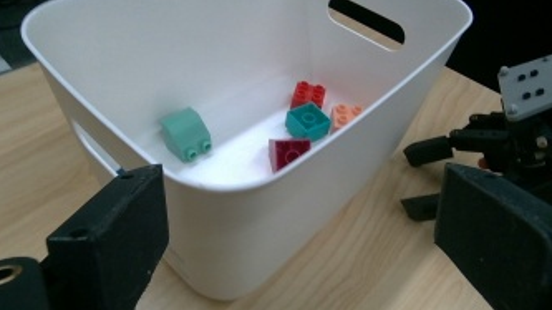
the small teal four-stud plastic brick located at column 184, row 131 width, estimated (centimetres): 4
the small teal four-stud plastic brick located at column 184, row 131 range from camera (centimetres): 31
